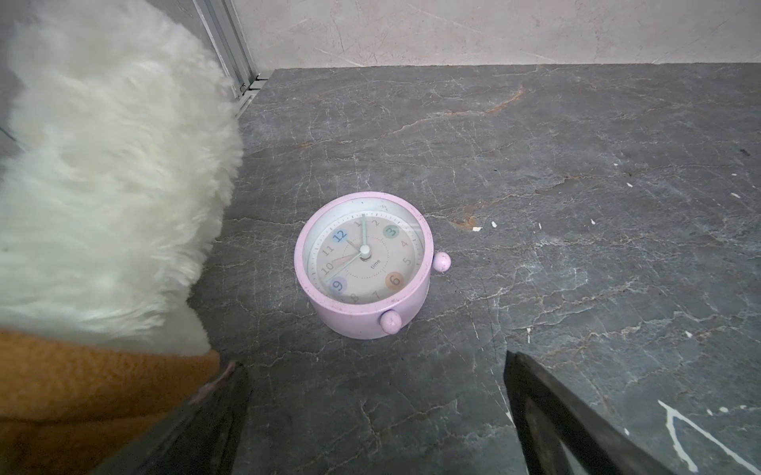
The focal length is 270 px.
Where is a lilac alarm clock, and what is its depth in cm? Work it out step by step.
Position in the image: (366, 258)
Endpoints: (310, 301), (427, 225)
Size in the image = √((427 - 310)² + (301 - 225)²) = 140 px
True size ≈ 8.0 cm
Depth = focal length × true size / size in the image = 270 × 8.0 / 140 = 15.4 cm
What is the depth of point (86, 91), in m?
0.073
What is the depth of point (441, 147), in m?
0.267
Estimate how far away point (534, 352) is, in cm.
15.0
